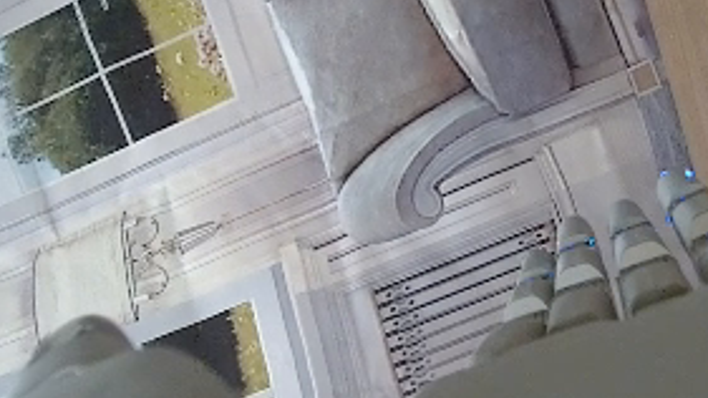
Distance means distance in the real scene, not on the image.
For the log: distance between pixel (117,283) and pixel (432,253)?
13.5 inches
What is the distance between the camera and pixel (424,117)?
22.2 inches
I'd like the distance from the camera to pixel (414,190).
22.2 inches
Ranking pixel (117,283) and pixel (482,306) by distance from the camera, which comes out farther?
Pixel (117,283)
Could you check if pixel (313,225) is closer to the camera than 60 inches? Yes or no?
Yes
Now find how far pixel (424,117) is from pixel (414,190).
2.7 inches
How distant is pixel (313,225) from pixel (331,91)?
5.1 inches
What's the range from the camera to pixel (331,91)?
23.9 inches
